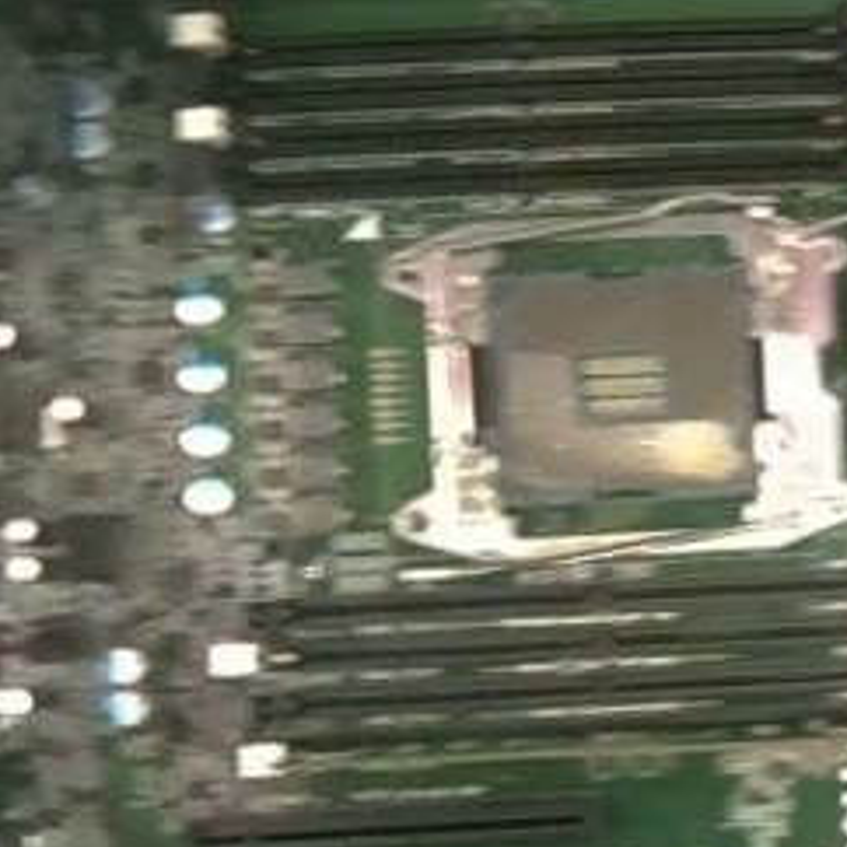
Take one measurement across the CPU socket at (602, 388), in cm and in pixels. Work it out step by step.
Actual span ≈ 8.6 cm
Edge pixels: (433, 396), (821, 378)
Apparent span = √((821 − 433)² + (396 − 378)²) = 388 px
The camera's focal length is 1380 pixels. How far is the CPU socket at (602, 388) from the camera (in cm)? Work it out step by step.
Depth = focal length × actual span / apparent span = 1380 × 8.6 / 388 = 30.6 cm
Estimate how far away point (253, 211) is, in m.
0.305
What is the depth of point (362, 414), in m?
0.307
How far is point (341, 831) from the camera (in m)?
0.305
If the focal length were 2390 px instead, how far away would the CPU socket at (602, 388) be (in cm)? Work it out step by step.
Depth = focal length × actual span / apparent span = 2390 × 8.6 / 388 = 53.0 cm
